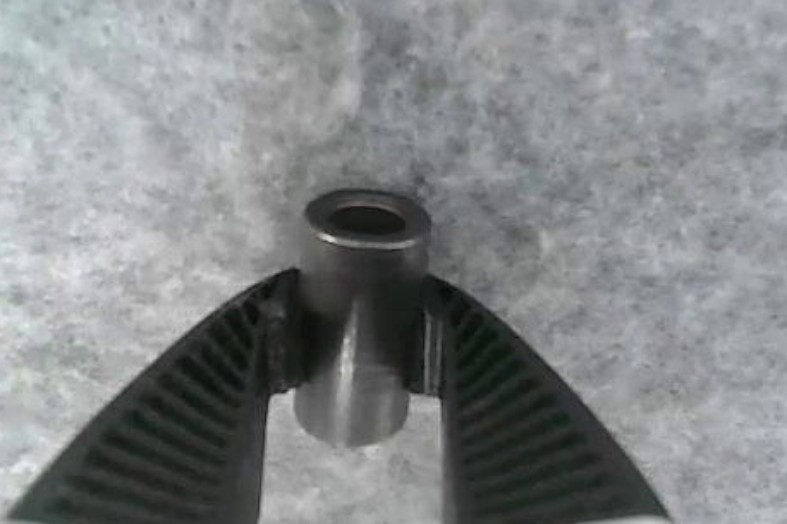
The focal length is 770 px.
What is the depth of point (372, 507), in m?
0.15
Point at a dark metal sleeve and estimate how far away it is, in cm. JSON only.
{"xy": [366, 237], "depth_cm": 10.5}
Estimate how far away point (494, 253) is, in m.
0.12
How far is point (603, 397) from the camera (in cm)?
13.5
